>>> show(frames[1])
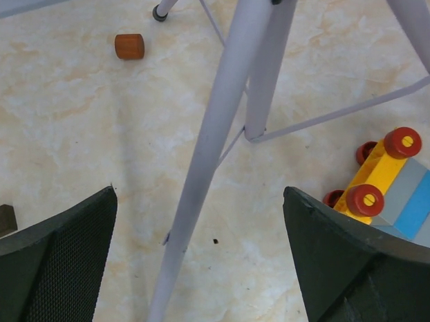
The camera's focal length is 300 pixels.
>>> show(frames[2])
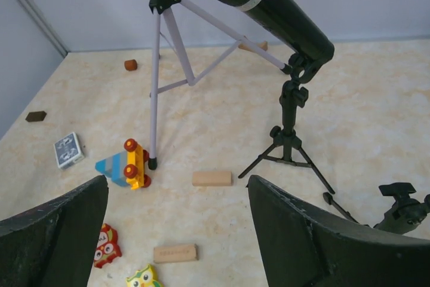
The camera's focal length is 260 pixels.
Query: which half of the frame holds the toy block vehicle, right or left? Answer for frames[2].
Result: left
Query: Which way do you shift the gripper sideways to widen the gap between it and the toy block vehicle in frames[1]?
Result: left
